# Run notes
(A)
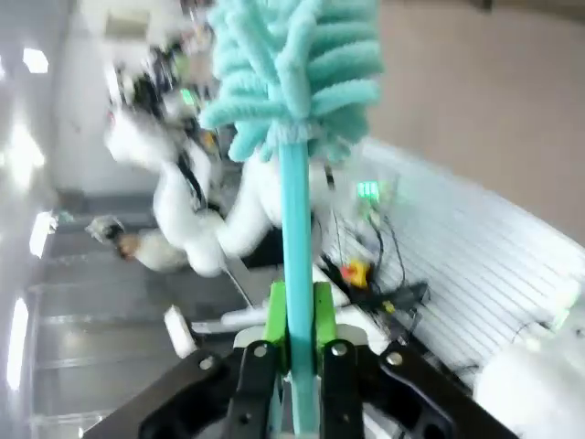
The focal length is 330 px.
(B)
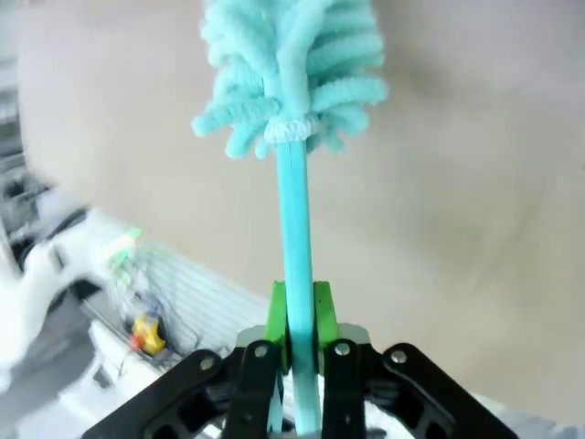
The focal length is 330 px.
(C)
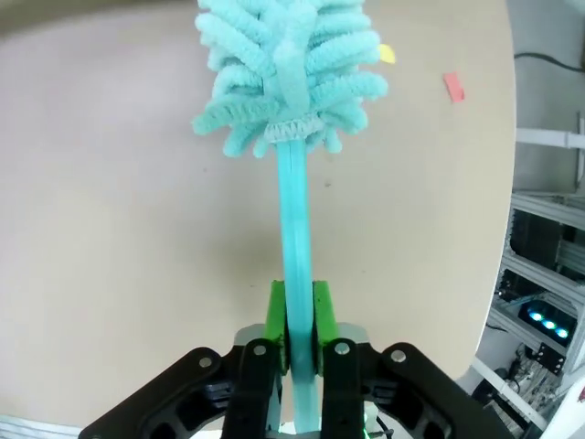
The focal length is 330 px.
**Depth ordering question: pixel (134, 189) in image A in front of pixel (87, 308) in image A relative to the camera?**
nope

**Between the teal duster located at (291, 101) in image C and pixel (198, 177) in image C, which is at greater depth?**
pixel (198, 177) in image C

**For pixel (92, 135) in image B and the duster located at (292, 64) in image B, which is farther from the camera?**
pixel (92, 135) in image B

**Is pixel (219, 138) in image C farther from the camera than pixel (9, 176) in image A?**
nope

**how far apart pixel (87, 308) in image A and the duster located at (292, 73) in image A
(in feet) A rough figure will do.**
roughly 13 feet

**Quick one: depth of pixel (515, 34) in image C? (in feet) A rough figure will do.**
roughly 4 feet

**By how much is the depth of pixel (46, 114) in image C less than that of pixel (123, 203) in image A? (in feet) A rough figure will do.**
16 feet

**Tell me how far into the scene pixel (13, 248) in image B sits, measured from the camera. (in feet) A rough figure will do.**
roughly 5 feet

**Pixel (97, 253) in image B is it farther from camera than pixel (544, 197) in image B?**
yep

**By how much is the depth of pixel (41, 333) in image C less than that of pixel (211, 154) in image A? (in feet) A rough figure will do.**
7 feet

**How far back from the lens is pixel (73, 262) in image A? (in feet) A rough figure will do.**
roughly 12 feet

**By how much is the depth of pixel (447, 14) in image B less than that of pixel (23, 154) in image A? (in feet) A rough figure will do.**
10 feet

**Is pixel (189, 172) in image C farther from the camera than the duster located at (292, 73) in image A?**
yep

